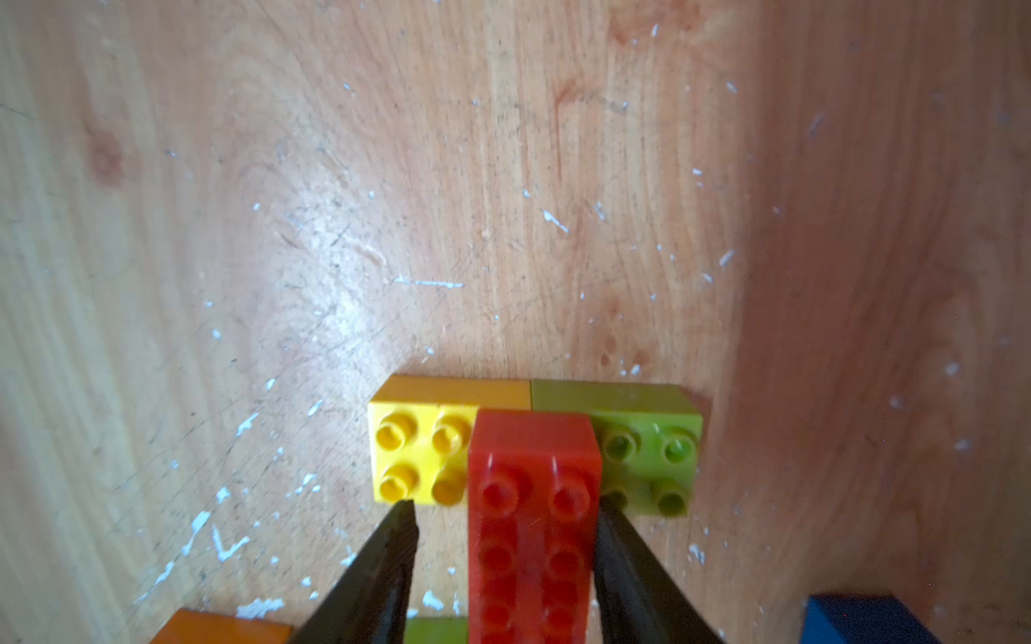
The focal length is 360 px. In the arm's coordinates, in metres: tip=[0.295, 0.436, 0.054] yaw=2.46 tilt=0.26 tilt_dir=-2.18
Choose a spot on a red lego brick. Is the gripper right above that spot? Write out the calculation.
Red lego brick: pixel (532, 524)
Where the gripper would land: (507, 520)
Gap right in the picture ≈ 0.006 m
Gap up in the picture ≈ 0.004 m
Picture right, in the arm's axes = (cos(yaw), sin(yaw)) = (cos(2.46), sin(2.46)) = (-0.777, 0.630)
Picture up, in the arm's axes = (-sin(yaw), cos(yaw)) = (-0.630, -0.777)
Move = gap right * picture right + gap up * picture up = 0.006 * (-0.777, 0.630) + 0.004 * (-0.630, -0.777) = (-0.007, 0.001) m
Goal = tip + move = (0.295, 0.436) + (-0.007, 0.001) = (0.288, 0.437) m
Distance to move = sqrt((-0.007)^2 + 0.001^2) = 0.007 m
Lined up (within 0.02 m)? 0.007 < 0.02, so yes
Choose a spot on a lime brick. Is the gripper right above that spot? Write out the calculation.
Lime brick: pixel (651, 458)
Where the gripper would land: (507, 520)
Gap right in the picture ≈ 0.041 m
Gap up in the picture ≈ 0.009 m
Picture right, in the arm's axes = (cos(yaw), sin(yaw)) = (cos(2.46), sin(2.46)) = (-0.777, 0.630)
Picture up, in the arm's axes = (-sin(yaw), cos(yaw)) = (-0.630, -0.777)
Move = gap right * picture right + gap up * picture up = 0.041 * (-0.777, 0.630) + 0.009 * (-0.630, -0.777) = (-0.038, 0.019) m
Goal = tip + move = (0.295, 0.436) + (-0.038, 0.019) = (0.257, 0.455) m
Distance to move = sqrt((-0.038)^2 + 0.019^2) = 0.042 m
Lined up (within 0.02 m)? 0.042 >= 0.02, so no
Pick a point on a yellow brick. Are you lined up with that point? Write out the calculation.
Yellow brick: pixel (420, 458)
Where the gripper would land: (507, 520)
Gap right in the picture ≈ -0.027 m
Gap up in the picture ≈ 0.008 m
Picture right, in the arm's axes = (cos(yaw), sin(yaw)) = (cos(2.46), sin(2.46)) = (-0.777, 0.630)
Picture up, in the arm's axes = (-sin(yaw), cos(yaw)) = (-0.630, -0.777)
Move = gap right * picture right + gap up * picture up = -0.027 * (-0.777, 0.630) + 0.008 * (-0.630, -0.777) = (0.016, -0.023) m
Goal = tip + move = (0.295, 0.436) + (0.016, -0.023) = (0.311, 0.413) m
Distance to move = sqrt(0.016^2 + (-0.023)^2) = 0.028 m
Lined up (within 0.02 m)? 0.028 >= 0.02, so no
